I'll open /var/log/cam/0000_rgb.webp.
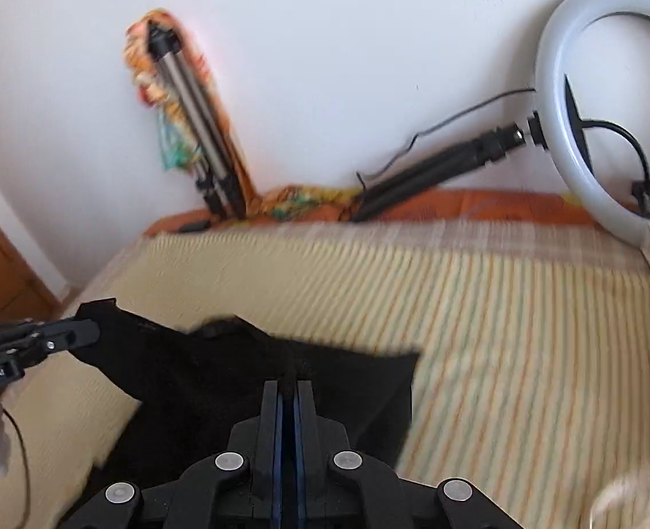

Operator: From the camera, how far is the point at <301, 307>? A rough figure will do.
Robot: 31 centimeters from the camera.
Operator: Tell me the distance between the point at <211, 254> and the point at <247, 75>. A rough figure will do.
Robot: Roughly 24 centimeters.
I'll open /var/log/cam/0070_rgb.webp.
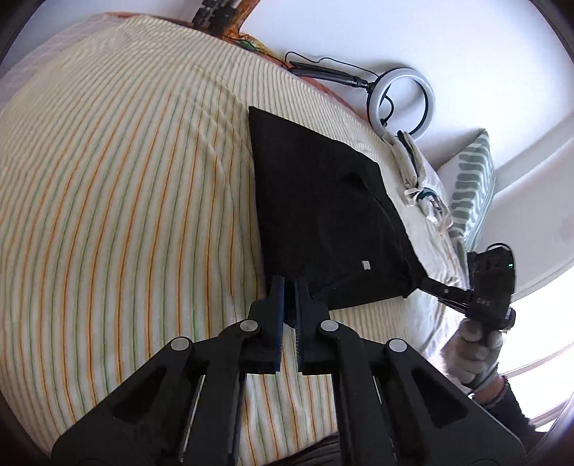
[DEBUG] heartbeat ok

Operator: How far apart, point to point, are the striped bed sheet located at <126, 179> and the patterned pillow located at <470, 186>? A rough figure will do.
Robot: The distance is about 104 centimeters.
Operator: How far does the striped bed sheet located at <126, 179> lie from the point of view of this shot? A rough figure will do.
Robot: 12 centimeters, roughly.
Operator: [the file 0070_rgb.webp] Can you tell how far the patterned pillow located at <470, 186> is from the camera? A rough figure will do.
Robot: Close to 67 centimeters.
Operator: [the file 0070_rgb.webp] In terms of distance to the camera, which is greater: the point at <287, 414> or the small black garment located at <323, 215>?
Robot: The farther one is the small black garment located at <323, 215>.
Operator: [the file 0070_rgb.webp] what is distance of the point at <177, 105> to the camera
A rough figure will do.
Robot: About 17 centimeters.
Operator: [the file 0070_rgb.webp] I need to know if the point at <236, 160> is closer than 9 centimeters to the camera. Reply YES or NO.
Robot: NO
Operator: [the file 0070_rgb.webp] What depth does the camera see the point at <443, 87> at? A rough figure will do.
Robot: It's about 45 centimeters away.
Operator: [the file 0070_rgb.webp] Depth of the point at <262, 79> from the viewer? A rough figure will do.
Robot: Around 29 centimeters.
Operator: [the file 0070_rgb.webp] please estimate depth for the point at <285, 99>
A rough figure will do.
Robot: The point at <285, 99> sits about 30 centimeters away.
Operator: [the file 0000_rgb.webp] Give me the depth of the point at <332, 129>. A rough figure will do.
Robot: It's about 41 centimeters away.
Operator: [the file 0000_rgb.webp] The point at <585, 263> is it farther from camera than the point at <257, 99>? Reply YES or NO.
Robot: NO
